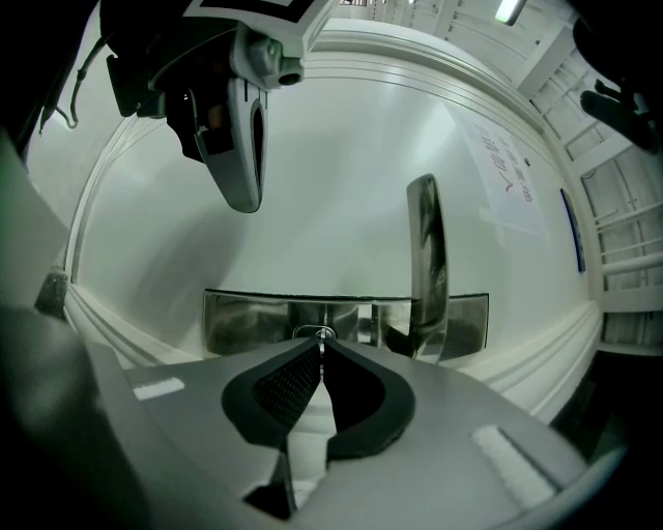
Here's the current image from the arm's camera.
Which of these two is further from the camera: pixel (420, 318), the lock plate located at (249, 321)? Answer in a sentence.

For pixel (420, 318) versus the lock plate located at (249, 321), the deeper object is the lock plate located at (249, 321).

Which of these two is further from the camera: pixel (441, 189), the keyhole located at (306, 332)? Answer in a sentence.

For pixel (441, 189) versus the keyhole located at (306, 332), the deeper object is pixel (441, 189).

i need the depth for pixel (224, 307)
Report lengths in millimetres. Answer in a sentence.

Pixel (224, 307) is at a depth of 142 millimetres.

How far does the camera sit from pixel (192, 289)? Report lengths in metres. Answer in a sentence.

In camera coordinates, pixel (192, 289) has a depth of 0.148 metres.

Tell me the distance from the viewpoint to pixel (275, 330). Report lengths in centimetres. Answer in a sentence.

Relative to the camera, pixel (275, 330) sits at a depth of 13.3 centimetres.

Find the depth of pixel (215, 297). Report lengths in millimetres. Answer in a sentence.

Looking through the camera, pixel (215, 297) is about 145 millimetres away.

